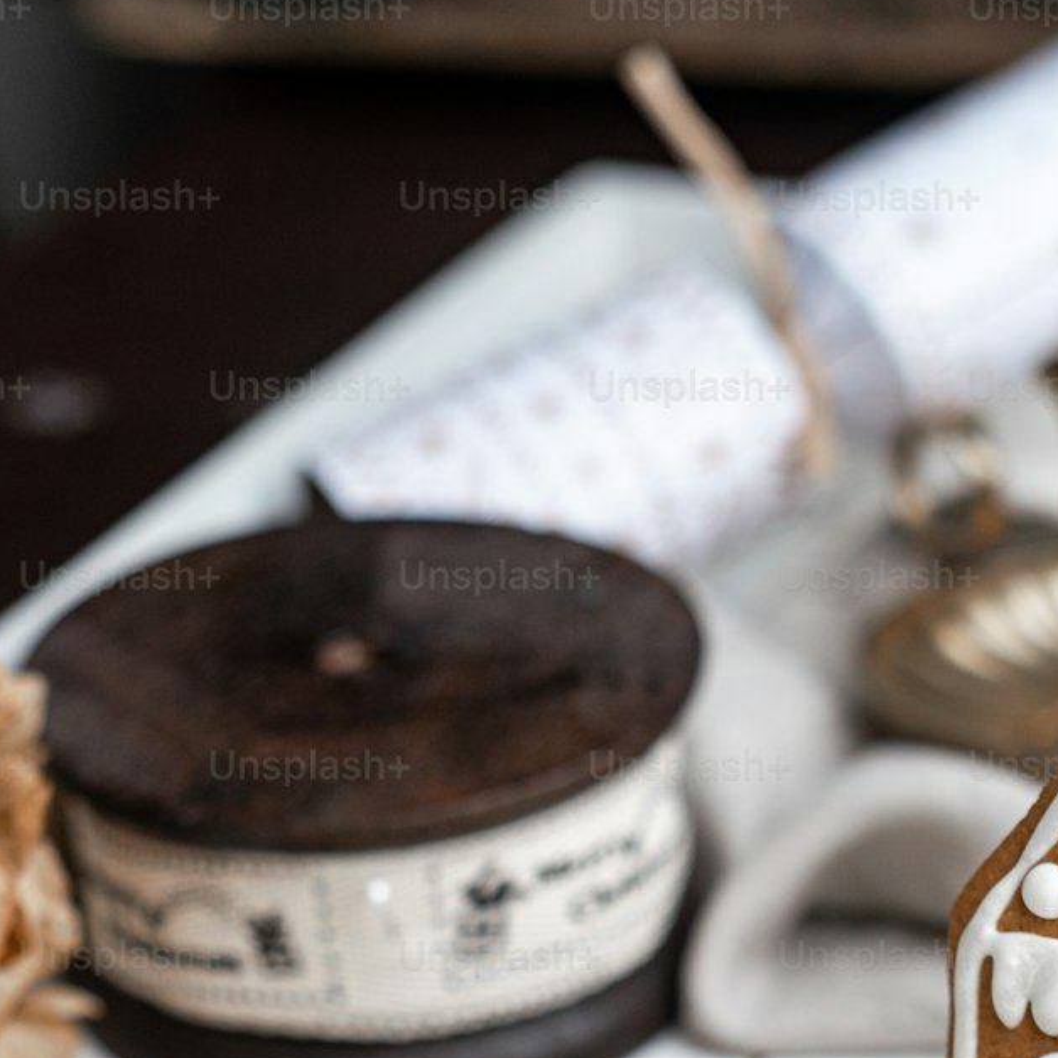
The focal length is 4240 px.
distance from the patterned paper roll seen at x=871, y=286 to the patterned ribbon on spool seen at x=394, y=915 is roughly 8 inches
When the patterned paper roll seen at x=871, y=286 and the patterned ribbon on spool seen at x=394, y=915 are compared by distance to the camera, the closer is the patterned ribbon on spool.
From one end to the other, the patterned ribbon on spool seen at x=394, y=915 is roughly 4 inches.
